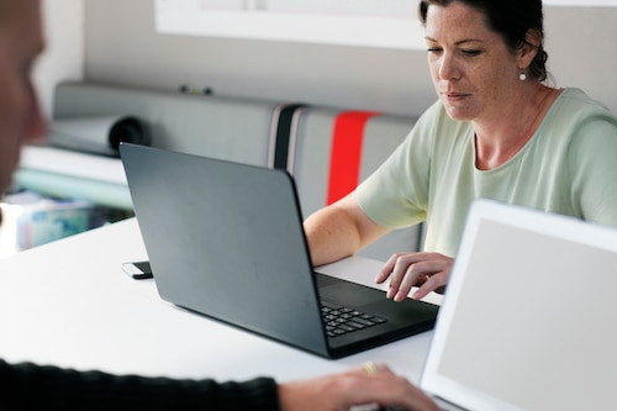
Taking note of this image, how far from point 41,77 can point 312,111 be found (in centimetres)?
122

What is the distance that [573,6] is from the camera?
2443mm

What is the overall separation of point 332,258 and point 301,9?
1421 mm

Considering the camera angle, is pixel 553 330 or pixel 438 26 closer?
pixel 553 330

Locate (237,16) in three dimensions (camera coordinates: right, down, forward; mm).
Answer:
(-236, -629, 3152)

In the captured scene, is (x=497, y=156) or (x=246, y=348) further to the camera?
(x=497, y=156)

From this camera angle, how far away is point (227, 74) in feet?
10.6

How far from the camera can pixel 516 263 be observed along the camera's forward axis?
1077 mm

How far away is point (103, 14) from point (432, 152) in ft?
6.53

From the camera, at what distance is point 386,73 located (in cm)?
284

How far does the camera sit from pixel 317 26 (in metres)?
2.97

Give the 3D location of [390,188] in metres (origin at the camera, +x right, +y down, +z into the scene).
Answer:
(0.17, -0.04, 1.99)

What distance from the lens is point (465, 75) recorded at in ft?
6.02

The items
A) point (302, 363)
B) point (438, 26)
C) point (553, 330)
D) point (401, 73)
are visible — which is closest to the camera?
point (553, 330)

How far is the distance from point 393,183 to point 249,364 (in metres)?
0.82

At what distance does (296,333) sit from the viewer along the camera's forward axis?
1303mm

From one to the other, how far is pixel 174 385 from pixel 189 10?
2.40 meters

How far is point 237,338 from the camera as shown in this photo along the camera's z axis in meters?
1.36

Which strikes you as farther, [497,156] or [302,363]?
[497,156]

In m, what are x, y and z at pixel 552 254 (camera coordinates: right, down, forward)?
(0.27, 0.06, 1.05)

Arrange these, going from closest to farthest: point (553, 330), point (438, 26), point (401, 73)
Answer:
point (553, 330)
point (438, 26)
point (401, 73)

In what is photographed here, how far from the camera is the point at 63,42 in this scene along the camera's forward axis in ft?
11.7

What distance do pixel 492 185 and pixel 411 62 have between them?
40.0 inches
